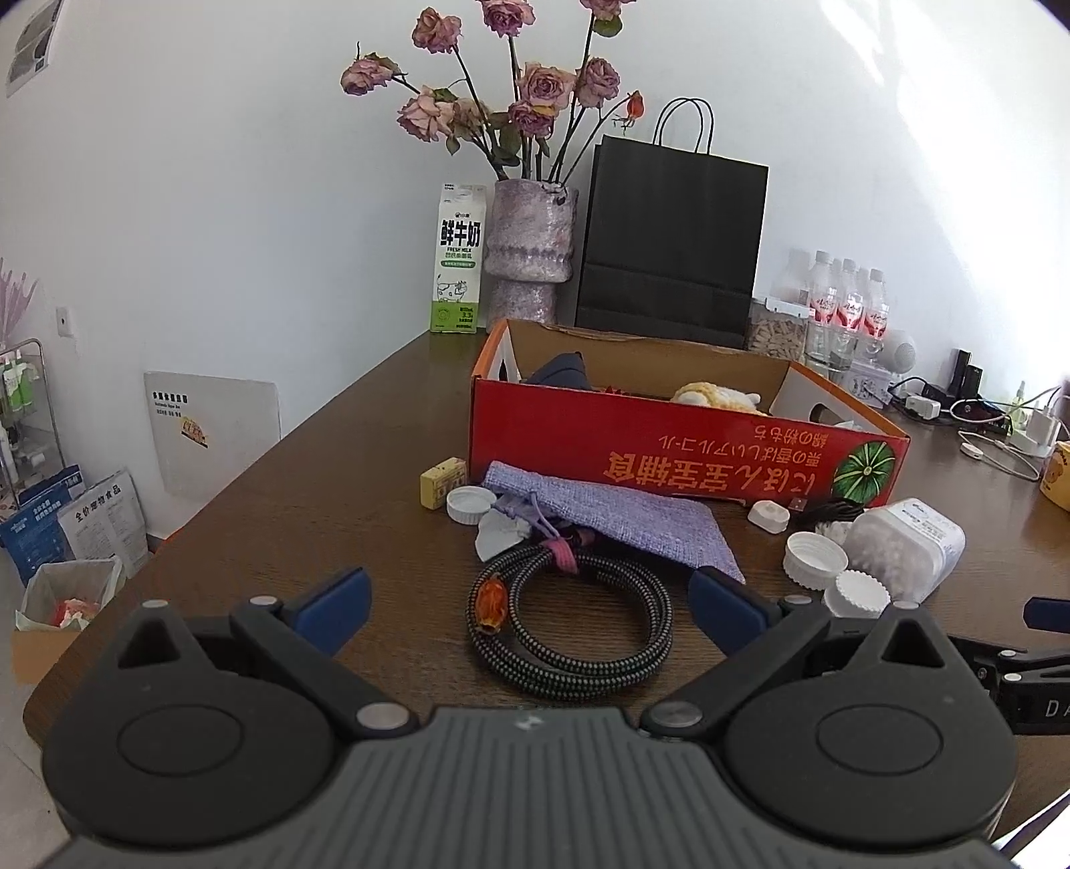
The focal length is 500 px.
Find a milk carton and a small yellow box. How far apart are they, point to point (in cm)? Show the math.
Milk carton: pixel (462, 212), depth ~ 67.7 cm
Small yellow box: pixel (443, 478), depth ~ 28.9 cm
Offset in the image plane ~ 36.7 cm
Depth offset = 67.7 - 28.9 = 38.8 cm
Total distance = sqrt(offset in the image plane**2 + depth offset**2) = sqrt(36.7**2 + 38.8**2) = 53.4 cm
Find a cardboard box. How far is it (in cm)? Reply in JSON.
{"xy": [789, 456], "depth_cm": 30.4}
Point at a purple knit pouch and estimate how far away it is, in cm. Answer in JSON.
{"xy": [677, 529], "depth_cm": 25.9}
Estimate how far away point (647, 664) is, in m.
0.182
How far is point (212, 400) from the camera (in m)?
0.937
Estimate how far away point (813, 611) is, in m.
0.086
